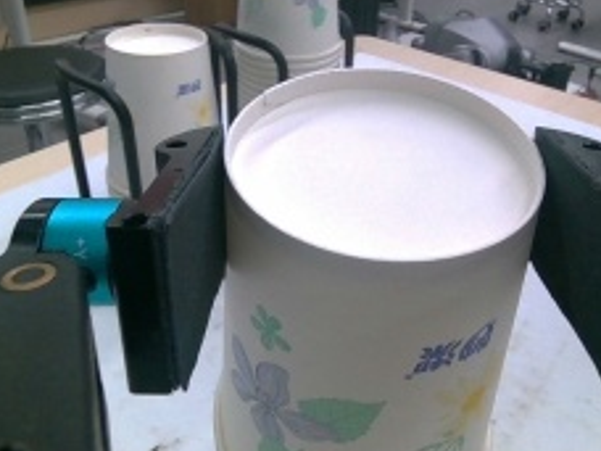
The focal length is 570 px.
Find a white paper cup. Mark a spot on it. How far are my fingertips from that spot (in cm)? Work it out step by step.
Where the fingertips would meet: pixel (375, 201), depth: about 11.4 cm
White paper cup: pixel (386, 170), depth: about 9.3 cm
Forward = object depth - fingertip depth = 9.3 - 11.4 = -2.1 cm
Right of the fingertips: about 0.0 cm
Down from the fingertips: about -0.6 cm
Straight-line distance = sqrt(forward^2 + right^2 + down^2) = sqrt((-2.1)^2 + 0.0^2 + (-0.6)^2) = 2.2 cm
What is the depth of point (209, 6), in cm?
261.8
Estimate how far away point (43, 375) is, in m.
0.054
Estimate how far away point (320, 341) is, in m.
0.084
